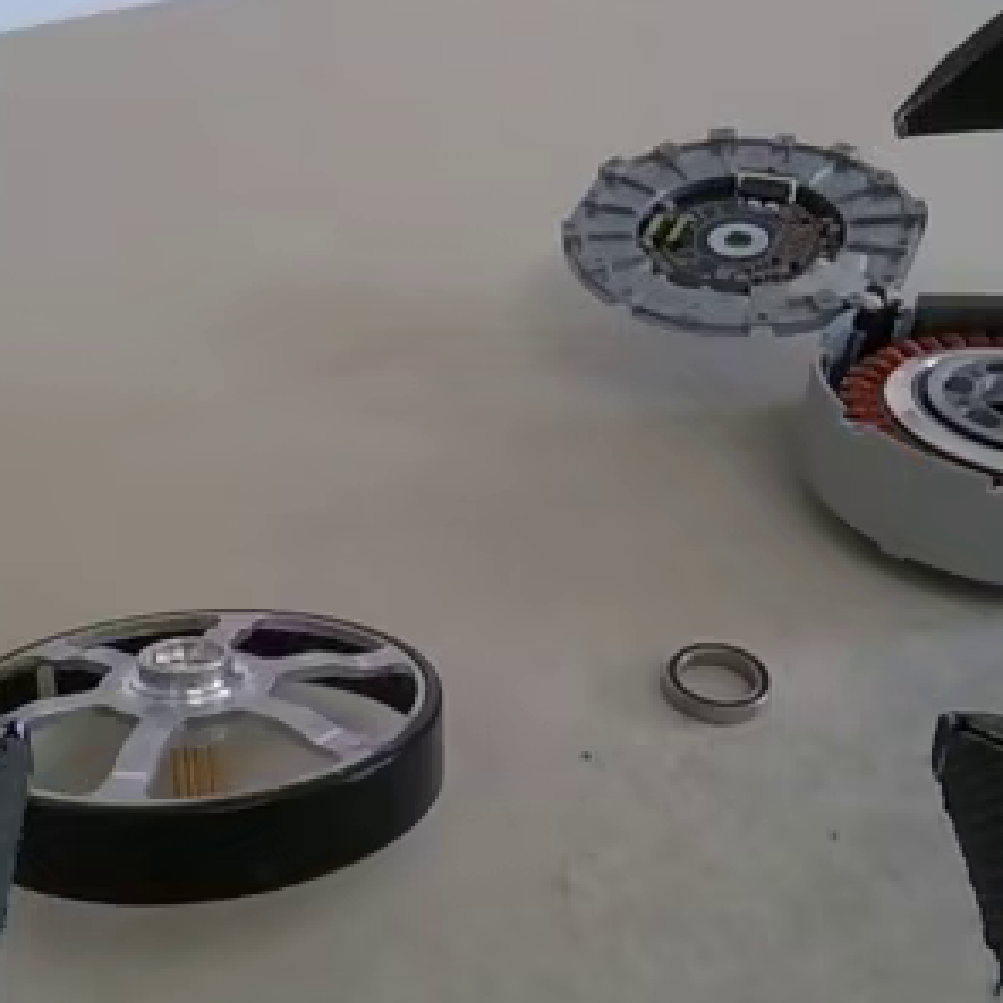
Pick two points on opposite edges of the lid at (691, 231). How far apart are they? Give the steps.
Actual size: about 8.7 cm
Endpoints: (562, 231), (923, 231)
Size in pixels = 923 - 562 = 361 px
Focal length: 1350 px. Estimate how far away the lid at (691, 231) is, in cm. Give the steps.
Distance from the camera = focal length * actual size / size in pixels = 1350 * 8.7 / 361 = 32.5 cm
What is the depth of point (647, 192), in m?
0.35
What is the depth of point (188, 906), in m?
0.21
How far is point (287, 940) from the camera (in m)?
0.20
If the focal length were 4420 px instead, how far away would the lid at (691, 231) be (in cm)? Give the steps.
Distance from the camera = focal length * actual size / size in pixels = 4420 * 8.7 / 361 = 106.5 cm
